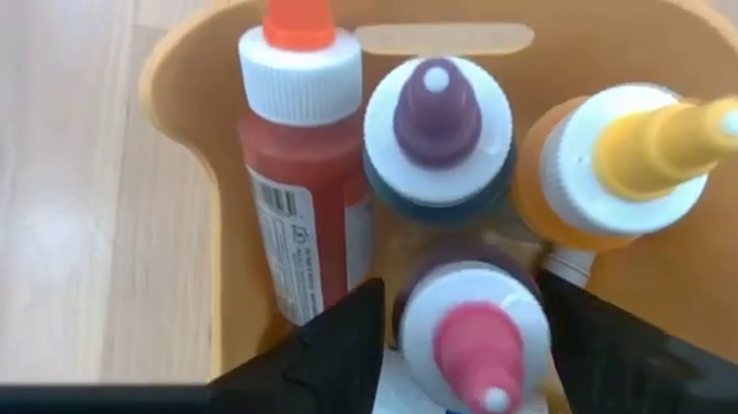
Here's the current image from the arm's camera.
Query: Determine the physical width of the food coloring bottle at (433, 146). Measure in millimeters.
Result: 28 millimeters
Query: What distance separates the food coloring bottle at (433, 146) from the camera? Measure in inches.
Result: 3.0 inches
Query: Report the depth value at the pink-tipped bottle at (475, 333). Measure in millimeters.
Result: 74 millimeters
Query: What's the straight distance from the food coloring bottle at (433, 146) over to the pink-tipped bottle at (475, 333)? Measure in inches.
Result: 1.3 inches
